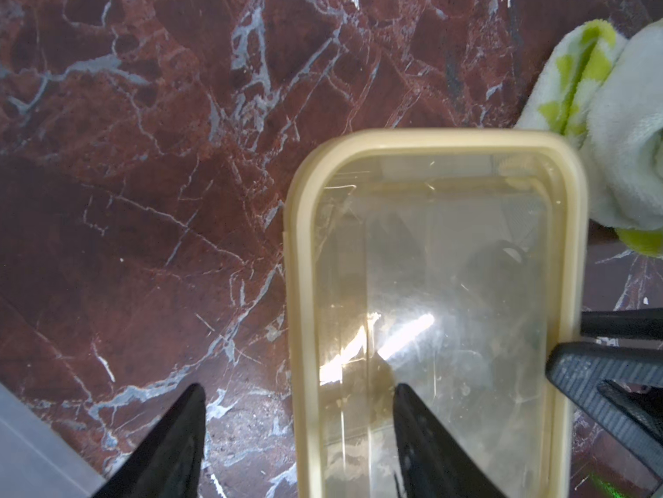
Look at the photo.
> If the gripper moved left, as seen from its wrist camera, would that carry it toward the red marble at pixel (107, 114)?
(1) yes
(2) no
1
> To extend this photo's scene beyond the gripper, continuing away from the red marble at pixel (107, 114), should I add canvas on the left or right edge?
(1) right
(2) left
1
